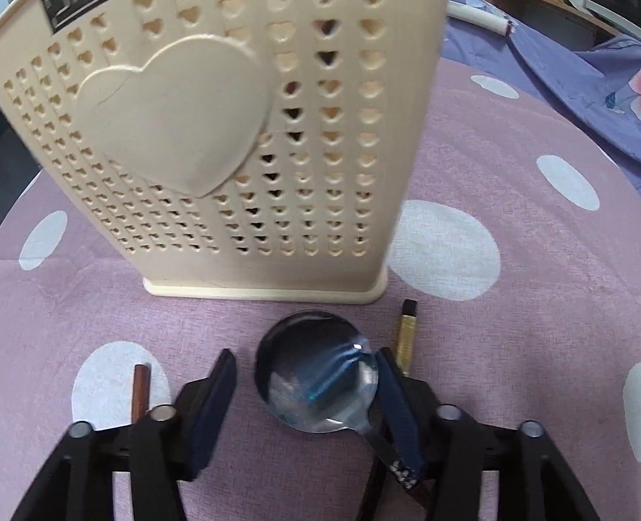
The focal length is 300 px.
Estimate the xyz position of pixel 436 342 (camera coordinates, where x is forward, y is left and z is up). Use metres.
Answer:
(0.128, -0.054, -0.037)

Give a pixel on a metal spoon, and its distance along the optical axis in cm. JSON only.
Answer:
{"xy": [316, 386], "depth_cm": 10.2}

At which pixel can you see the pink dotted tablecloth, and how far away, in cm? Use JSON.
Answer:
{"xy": [525, 313], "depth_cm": 13.2}

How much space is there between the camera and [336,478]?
0.097 metres

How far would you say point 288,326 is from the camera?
11.1 centimetres

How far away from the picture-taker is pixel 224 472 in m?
0.098

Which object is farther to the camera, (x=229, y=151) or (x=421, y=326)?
(x=421, y=326)

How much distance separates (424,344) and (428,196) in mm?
97

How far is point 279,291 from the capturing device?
0.464 feet

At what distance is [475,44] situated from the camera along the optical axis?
1.355 ft

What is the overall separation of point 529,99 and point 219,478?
0.500m

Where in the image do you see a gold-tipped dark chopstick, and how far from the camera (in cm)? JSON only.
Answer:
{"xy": [406, 337], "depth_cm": 12.6}

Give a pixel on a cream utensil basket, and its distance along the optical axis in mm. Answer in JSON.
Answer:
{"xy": [226, 145], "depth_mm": 71}

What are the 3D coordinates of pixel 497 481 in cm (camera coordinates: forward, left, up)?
(8.7, -7.9, -9.3)

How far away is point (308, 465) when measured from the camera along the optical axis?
10.1 cm

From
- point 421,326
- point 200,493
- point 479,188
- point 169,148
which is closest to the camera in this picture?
point 169,148

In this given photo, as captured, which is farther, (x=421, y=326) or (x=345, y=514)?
(x=421, y=326)

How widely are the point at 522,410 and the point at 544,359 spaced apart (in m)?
0.030

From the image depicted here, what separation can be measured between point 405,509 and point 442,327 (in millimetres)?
84

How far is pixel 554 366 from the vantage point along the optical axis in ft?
0.373

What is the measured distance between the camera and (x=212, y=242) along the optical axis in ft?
0.364
